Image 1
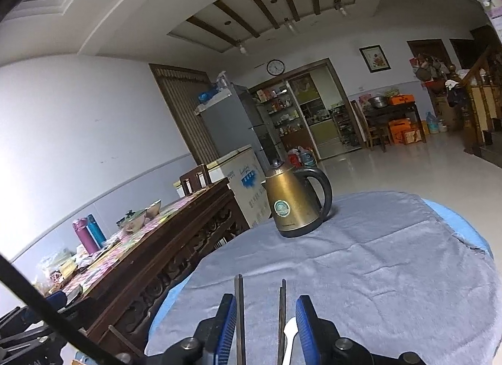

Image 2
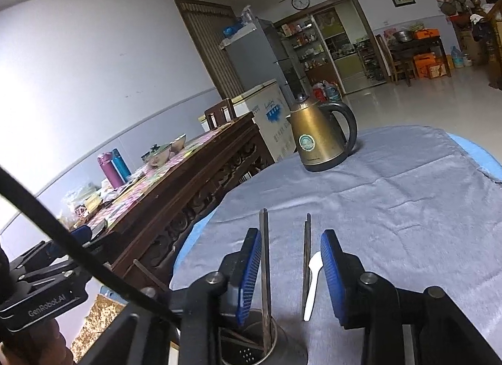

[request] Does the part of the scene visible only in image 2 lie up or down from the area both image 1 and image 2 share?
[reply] Down.
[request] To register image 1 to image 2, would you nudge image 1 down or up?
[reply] Up.
